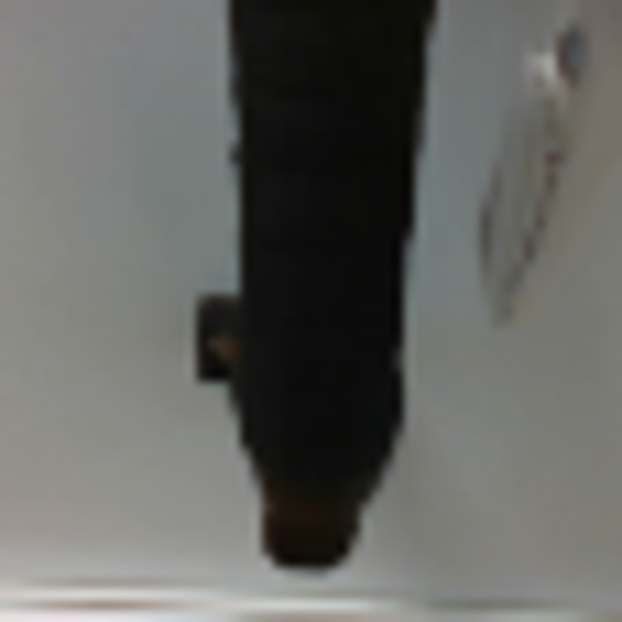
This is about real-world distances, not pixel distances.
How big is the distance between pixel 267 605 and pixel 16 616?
10.3 cm

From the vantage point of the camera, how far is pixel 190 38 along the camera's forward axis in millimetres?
344

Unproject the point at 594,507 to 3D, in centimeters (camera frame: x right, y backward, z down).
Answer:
(10.8, -45.2, 7.5)

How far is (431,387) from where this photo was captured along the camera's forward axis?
0.421 metres

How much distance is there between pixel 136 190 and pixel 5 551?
18.1 centimetres

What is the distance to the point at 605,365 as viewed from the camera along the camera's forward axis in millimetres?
414

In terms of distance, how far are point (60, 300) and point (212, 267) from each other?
57 mm

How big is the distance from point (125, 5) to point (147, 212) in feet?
0.236

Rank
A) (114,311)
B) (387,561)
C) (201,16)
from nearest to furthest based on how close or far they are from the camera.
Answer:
(201,16), (114,311), (387,561)

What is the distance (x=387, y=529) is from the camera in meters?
0.463

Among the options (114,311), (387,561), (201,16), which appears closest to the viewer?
(201,16)

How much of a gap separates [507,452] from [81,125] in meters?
0.200

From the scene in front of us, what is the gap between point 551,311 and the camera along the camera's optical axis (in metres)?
0.402

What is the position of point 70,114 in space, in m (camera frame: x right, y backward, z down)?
(-0.076, -0.359, -0.062)

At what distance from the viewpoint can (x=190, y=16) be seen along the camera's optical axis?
340 mm

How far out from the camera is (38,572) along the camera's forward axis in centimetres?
47.6

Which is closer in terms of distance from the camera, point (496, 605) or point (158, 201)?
point (158, 201)

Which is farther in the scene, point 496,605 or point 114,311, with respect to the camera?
point 496,605

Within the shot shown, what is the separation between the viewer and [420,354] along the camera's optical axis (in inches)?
16.25

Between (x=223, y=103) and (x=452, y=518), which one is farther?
(x=452, y=518)

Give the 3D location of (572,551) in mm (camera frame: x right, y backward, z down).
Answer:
(103, -465, 94)

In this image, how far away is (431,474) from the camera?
446 mm

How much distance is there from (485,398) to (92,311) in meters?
0.145
